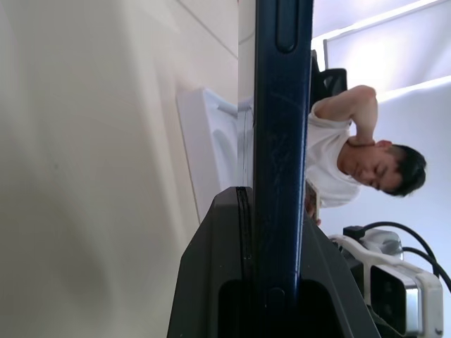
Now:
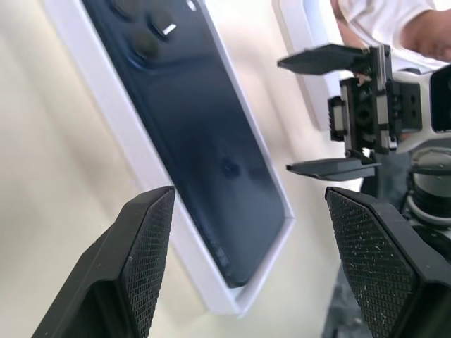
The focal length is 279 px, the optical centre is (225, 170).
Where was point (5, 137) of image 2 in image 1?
[62, 210]
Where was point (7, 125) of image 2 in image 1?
[66, 198]
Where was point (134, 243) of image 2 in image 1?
on the gripper
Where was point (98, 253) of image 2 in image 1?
on the gripper
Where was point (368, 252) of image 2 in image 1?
on the gripper
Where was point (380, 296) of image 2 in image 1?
on the gripper
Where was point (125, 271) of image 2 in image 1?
on the gripper
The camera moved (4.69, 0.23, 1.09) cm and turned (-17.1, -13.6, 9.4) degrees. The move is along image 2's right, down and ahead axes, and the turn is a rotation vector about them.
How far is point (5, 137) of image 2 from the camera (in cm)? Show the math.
Match in image 1: (62, 210)
Lens distortion: too large to triangulate
Depth by eye ≈ 9.9 cm
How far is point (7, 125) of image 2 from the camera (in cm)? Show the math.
Match in image 1: (66, 198)
Lens distortion: too large to triangulate
Depth by eye ≈ 10.1 cm
